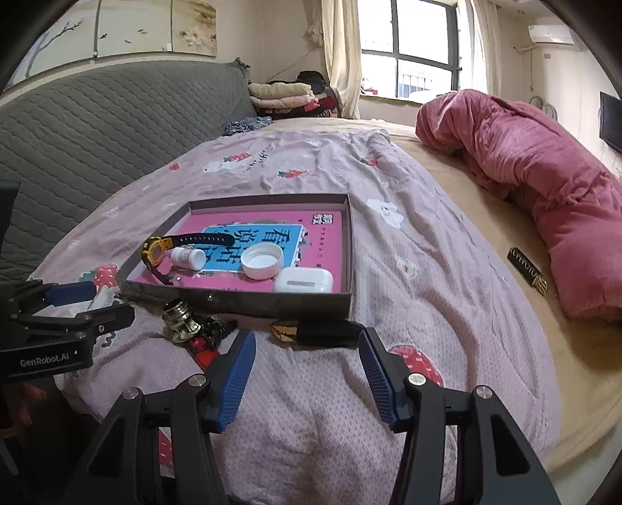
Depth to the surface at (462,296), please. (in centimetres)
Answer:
roughly 24.0 centimetres
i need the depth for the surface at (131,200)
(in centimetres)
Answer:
roughly 50.7 centimetres
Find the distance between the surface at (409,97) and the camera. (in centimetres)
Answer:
roughly 251.8 centimetres
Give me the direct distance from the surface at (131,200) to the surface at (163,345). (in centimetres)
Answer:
roughly 52.8 centimetres
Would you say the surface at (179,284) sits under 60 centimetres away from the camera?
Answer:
yes
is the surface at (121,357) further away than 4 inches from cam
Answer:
yes
